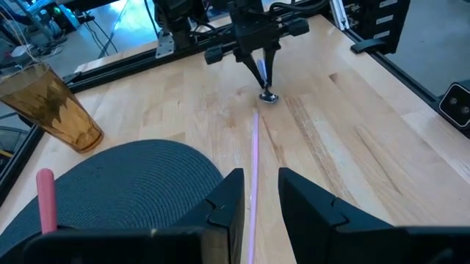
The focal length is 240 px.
**For the tool to point directly at the thin pink plastic straw at (253,197), does it move up or down in the camera picture?**
Down

**For the tool to point directly at the pink stick at (45,176), does it move up or down in the camera picture?**
Down

**Measure the sideways offset of the pink stick at (45,176) from the jaws.**
Left by 23.1cm

**How far must I push the gripper forward so the fingertips line up with the thin pink plastic straw at (253,197)?**
Approx. 17.1cm

**what depth is the pink stick at (45,176) at**
Approx. 27.0cm

